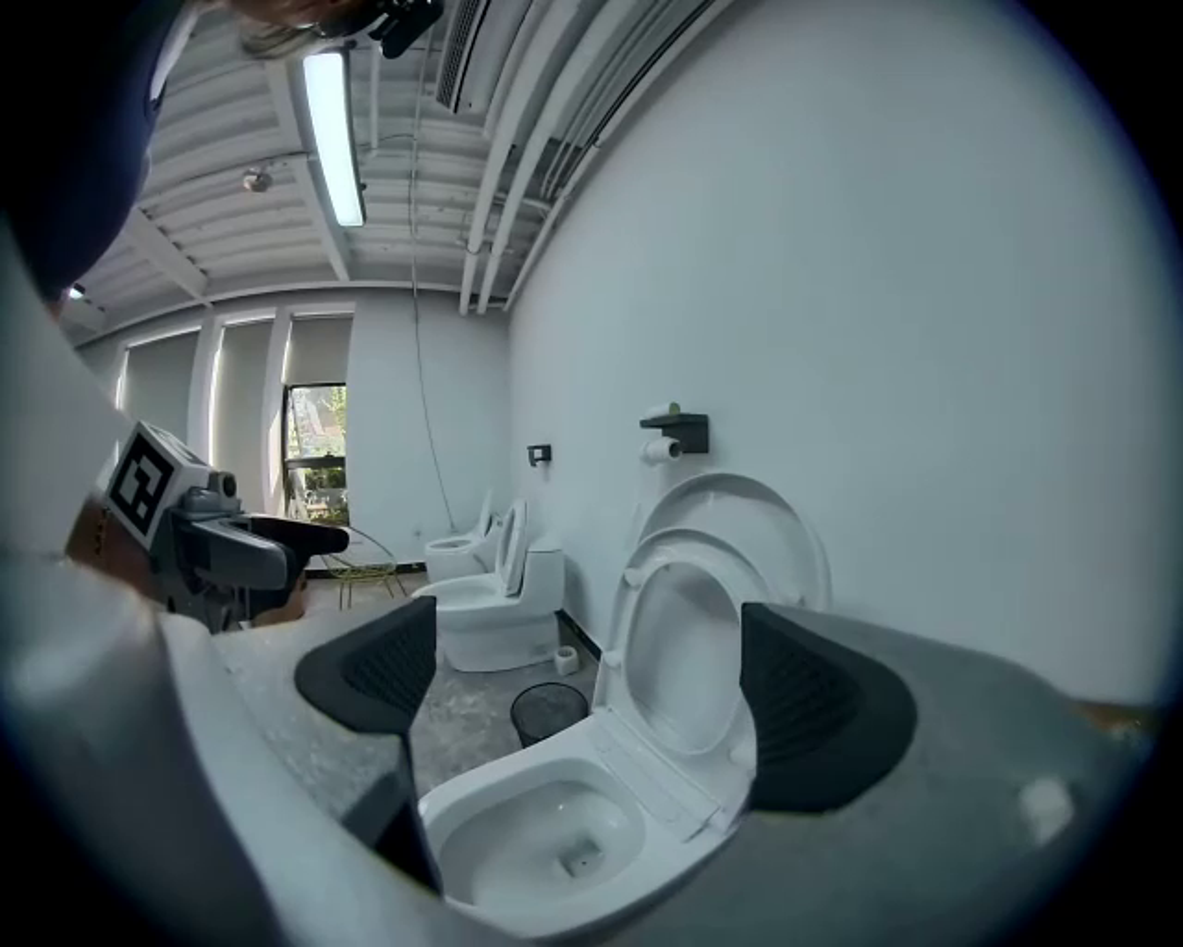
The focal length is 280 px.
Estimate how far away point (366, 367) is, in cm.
209.7
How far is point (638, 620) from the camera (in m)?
0.478
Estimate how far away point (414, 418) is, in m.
2.306
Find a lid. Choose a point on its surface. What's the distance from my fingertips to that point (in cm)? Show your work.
Where the fingertips would meet: at (567, 599), depth: about 10.7 cm
Lid: at (511, 548), depth: about 127.3 cm
Ahead = object depth - fingertip depth = 127.3 - 10.7 = 116.6 cm
Right of the fingertips: about -34.2 cm
Down from the fingertips: about 32.7 cm
Total distance = sqrt(ahead^2 + right^2 + down^2) = sqrt(116.6^2 + (-34.2)^2 + 32.7^2) = 125.8 cm
